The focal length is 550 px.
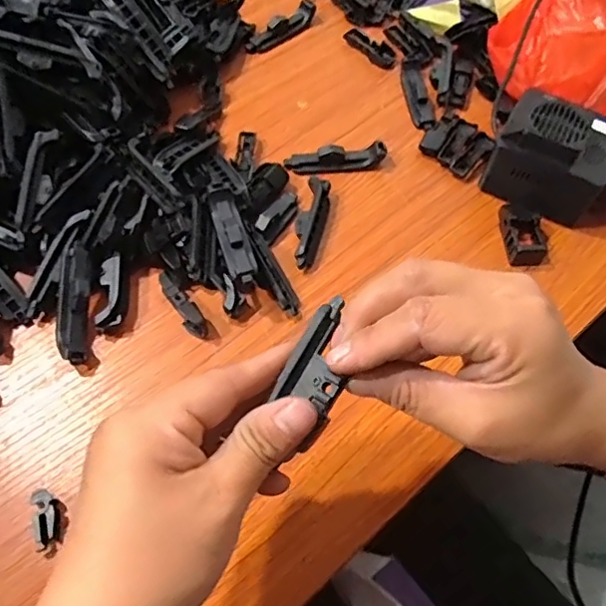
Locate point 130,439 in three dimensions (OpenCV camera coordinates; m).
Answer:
(-0.056, 0.044, 0.181)

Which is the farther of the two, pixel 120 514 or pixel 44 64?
pixel 44 64

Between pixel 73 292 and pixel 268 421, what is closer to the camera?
pixel 268 421

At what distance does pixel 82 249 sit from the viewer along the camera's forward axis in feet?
1.153

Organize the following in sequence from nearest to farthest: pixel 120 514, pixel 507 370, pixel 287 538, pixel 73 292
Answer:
1. pixel 120 514
2. pixel 507 370
3. pixel 287 538
4. pixel 73 292

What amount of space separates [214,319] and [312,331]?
0.480ft

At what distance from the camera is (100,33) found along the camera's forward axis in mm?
389

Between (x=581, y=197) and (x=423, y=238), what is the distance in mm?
109

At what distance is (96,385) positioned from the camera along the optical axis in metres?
0.334

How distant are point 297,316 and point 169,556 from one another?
204mm

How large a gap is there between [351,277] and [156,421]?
0.224 meters

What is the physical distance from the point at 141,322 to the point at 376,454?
0.551ft

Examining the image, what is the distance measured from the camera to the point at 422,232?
410mm

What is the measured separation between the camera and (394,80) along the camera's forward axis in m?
0.472

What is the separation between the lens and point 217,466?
189 mm

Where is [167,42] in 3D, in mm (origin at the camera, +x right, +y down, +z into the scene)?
(-105, -203, 437)

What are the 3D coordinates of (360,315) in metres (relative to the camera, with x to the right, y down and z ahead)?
(0.022, 0.005, 0.216)

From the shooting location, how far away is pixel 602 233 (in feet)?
1.313

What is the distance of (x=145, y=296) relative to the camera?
14.37 inches

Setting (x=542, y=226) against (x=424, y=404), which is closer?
(x=424, y=404)

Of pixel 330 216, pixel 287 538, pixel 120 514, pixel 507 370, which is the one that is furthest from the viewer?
pixel 330 216

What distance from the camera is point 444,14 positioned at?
0.489 m

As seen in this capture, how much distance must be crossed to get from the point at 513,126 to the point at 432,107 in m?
0.094
